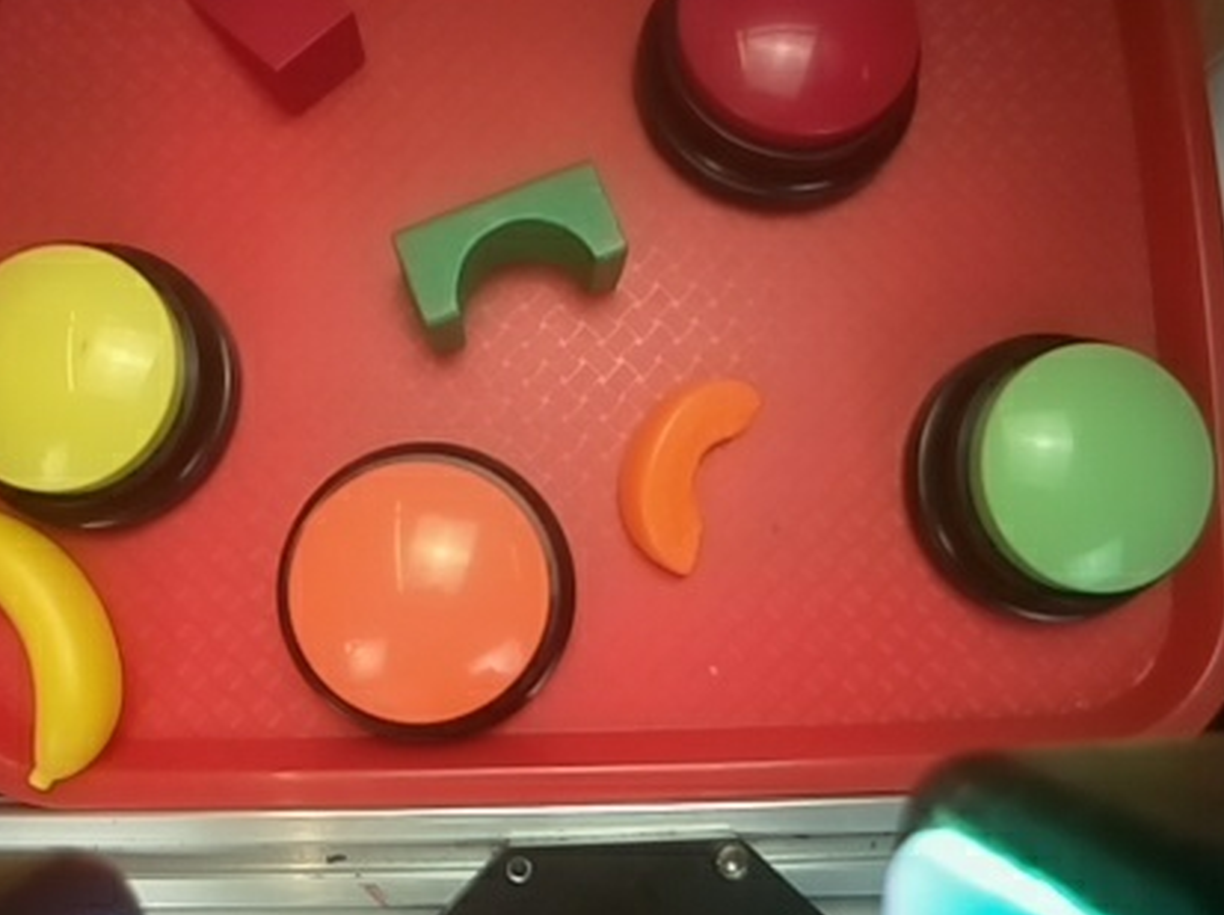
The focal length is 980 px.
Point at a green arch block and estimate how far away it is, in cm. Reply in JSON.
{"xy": [508, 247], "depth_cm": 30.1}
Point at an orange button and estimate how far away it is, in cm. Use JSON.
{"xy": [428, 584], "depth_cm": 27.6}
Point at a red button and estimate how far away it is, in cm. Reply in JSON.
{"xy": [789, 45], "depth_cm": 28.4}
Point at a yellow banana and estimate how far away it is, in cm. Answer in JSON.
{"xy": [40, 629], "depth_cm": 28.9}
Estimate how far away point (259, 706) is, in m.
0.31
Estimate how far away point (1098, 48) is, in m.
0.32
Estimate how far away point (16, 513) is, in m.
0.31
